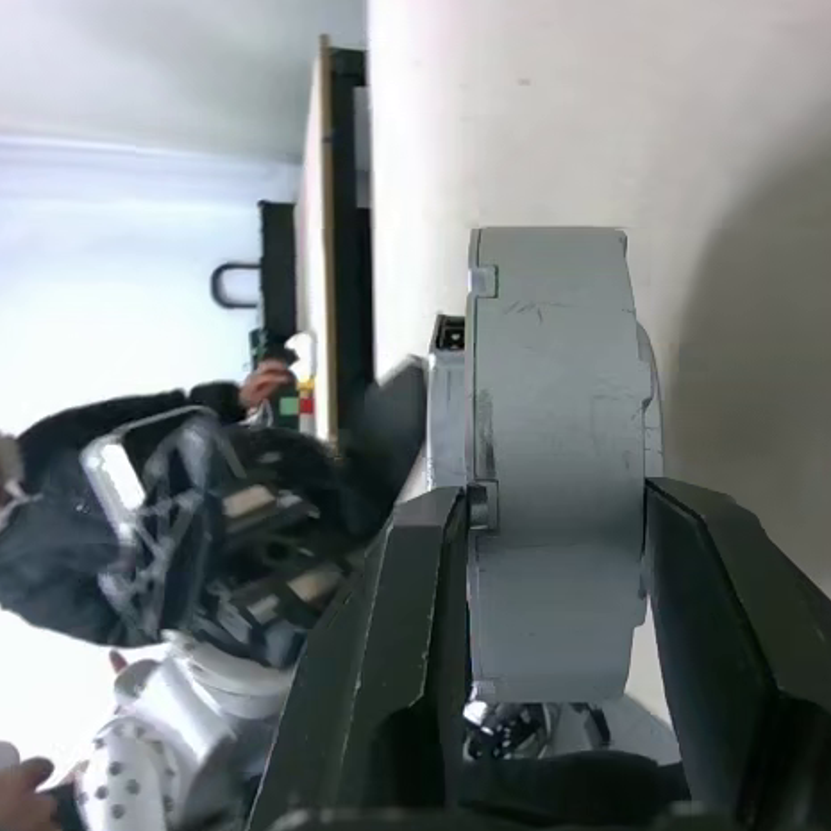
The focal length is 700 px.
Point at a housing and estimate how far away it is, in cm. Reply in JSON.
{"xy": [551, 447], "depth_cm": 9.5}
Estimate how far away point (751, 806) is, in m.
0.07
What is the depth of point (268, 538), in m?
0.20
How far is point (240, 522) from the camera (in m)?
0.20
